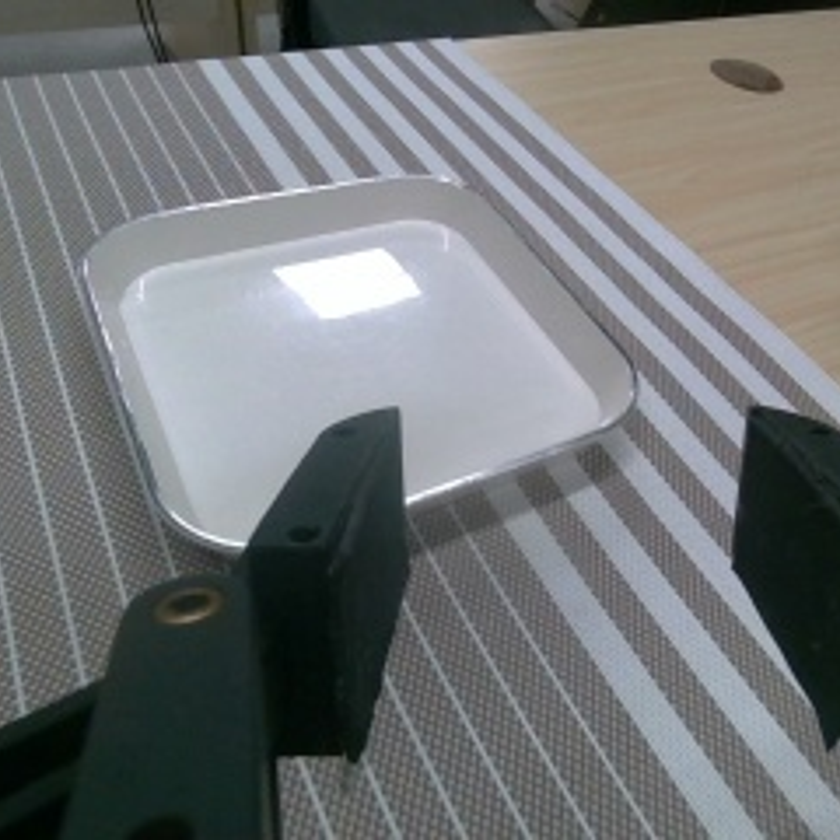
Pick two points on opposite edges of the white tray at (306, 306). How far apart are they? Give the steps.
Real size ≈ 15.2 cm
Edges: (124, 401), (561, 289)
Size in pixels = √((561 - 124)² + (401 - 289)²) = 451 px
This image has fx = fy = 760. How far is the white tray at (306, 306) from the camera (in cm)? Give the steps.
Distance from the camera = focal length · real size / size in pixels = 760 · 15.2 / 451 = 25.6 cm
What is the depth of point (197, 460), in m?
0.224
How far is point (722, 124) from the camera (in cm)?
43.4
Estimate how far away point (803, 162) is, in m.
0.418
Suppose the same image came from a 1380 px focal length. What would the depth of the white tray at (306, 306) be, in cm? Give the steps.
Distance from the camera = focal length · real size / size in pixels = 1380 · 15.2 / 451 = 46.5 cm
